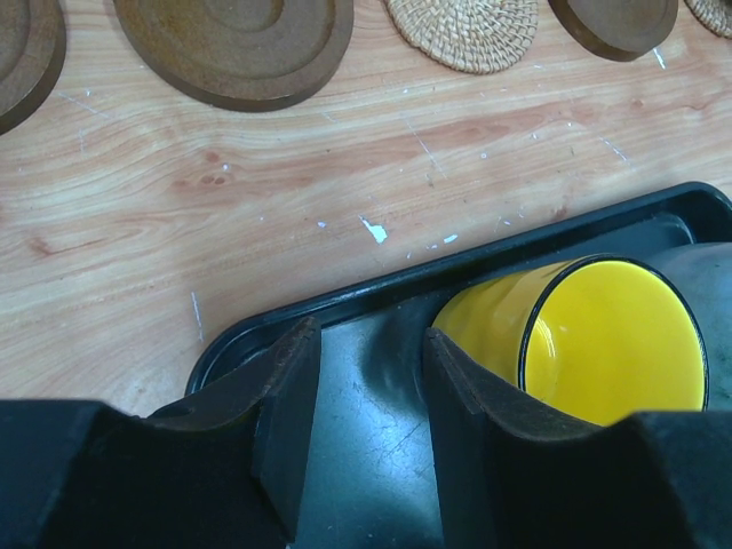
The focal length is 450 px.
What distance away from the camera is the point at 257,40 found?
0.678 ft

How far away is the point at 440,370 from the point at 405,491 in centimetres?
13.5

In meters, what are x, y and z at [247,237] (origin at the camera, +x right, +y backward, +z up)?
(-0.057, -0.205, 0.019)

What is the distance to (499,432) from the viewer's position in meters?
0.061

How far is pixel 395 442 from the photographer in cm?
21.6

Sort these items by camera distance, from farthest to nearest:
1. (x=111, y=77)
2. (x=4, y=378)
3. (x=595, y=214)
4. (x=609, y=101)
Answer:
1. (x=609, y=101)
2. (x=595, y=214)
3. (x=111, y=77)
4. (x=4, y=378)

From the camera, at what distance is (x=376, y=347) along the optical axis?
21.8 centimetres

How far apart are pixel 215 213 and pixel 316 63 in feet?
0.284

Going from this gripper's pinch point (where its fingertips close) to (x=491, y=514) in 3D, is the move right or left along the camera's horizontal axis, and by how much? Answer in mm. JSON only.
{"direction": "right", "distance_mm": 18}

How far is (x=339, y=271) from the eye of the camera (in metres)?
0.217

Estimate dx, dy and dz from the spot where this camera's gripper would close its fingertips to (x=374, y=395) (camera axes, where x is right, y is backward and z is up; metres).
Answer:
(0.002, -0.066, -0.038)

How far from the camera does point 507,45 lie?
257mm

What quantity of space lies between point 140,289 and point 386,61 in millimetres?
169

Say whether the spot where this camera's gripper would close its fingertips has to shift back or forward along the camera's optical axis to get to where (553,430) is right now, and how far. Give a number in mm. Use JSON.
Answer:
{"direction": "back", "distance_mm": 83}

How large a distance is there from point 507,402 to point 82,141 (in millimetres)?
198

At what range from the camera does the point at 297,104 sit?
22.0 centimetres

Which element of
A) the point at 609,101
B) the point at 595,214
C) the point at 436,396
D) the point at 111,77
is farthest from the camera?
the point at 609,101

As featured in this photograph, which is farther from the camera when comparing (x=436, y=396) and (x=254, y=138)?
(x=254, y=138)

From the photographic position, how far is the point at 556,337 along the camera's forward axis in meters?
0.236

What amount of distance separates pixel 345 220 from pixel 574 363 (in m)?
0.138

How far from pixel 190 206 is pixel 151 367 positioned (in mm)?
71

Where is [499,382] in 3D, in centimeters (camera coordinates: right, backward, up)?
(2.7, -9.5, -2.2)

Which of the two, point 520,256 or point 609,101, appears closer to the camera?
point 520,256

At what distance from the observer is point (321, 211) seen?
0.218m

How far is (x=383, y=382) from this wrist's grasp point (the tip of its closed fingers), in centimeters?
7.5

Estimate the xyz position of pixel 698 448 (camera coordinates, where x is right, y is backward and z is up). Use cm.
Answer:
(2.4, -3.2, -1.2)
